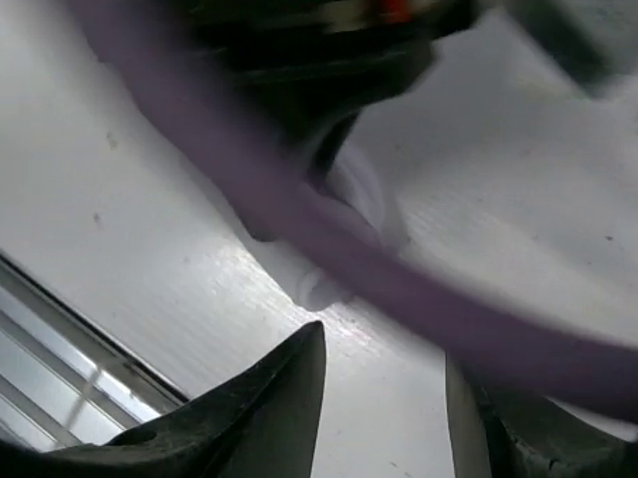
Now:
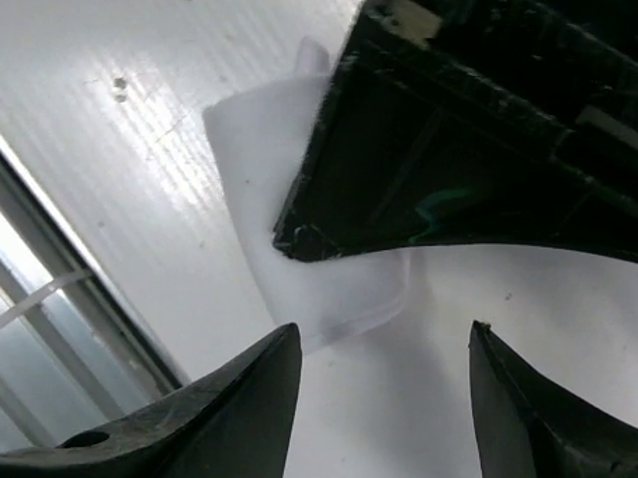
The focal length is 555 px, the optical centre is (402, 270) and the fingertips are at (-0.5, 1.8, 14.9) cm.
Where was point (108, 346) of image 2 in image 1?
[151, 406]
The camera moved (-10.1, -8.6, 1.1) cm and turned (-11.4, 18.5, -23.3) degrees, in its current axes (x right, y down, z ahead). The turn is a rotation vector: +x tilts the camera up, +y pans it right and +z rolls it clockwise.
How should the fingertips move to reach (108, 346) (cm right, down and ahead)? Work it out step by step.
In image 1: (151, 406)
Lens distortion: small
Without the rotation = (151, 406) rotated by (11.4, -18.5, 23.3) degrees = (-124, 137)
Parallax in x = -124 - 108 = -232 px
Pixels from centre = -124 - 402 = -526 px
Depth = (focal length × move right - pixels from centre × move ahead) / parallax = (555 × (-10.1) - (-526) × 1.1) / (-232) = (-5605.5 - (-578.6)) / (-232) = -5026.9 / (-232) = 21.7 cm
Right of the camera = (x - centre x) × depth / focal length = (108 - 402) × 21.7 / 555 = -11.5 cm
Down from the camera = (y - centre y) × depth / focal length = (346 - 270) × 21.7 / 555 = 3.0 cm
From the fingertips = (right, down, depth) - fingertips = (-11.5, 3.0, 21.7) - (-0.5, 1.8, 14.9) = (-11.0, 1.2, 6.8) cm
Between the fingers? no
